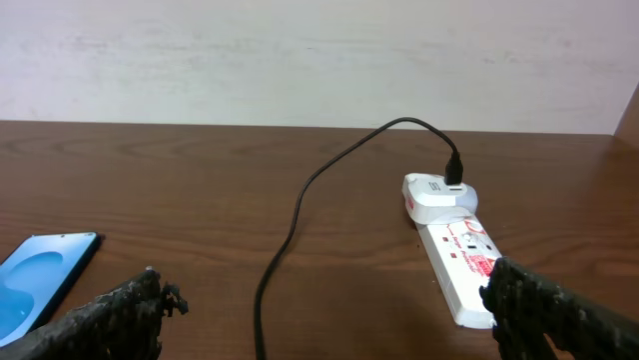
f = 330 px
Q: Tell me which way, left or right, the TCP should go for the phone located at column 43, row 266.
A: It's left for the phone located at column 43, row 266.
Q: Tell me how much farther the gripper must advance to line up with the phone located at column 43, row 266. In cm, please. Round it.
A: Approximately 17 cm.
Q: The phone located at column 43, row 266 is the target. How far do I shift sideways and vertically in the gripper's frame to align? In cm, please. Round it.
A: Shift 26 cm left and 13 cm down.
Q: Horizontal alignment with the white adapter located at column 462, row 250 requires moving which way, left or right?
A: right
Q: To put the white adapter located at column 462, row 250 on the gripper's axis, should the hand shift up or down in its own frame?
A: It's down in the gripper's frame.
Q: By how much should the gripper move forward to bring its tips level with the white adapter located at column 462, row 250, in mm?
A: Roughly 179 mm.
